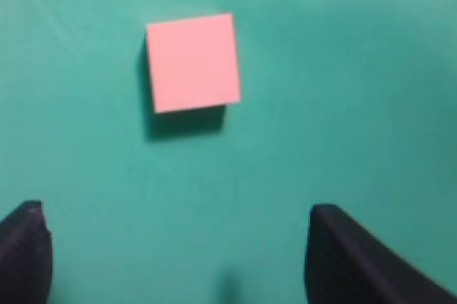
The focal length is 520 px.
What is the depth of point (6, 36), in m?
0.197
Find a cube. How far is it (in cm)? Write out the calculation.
Location: (192, 51)
Opposite edges: (188, 19), (199, 107)
Size in the image = √((199 - 188)² + (107 - 19)²) = 89 px
Real size ≈ 3.0 cm
Depth = focal length × real size / size in the image = 520 × 3.0 / 89 = 17.5 cm
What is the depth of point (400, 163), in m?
0.211
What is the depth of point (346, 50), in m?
0.205
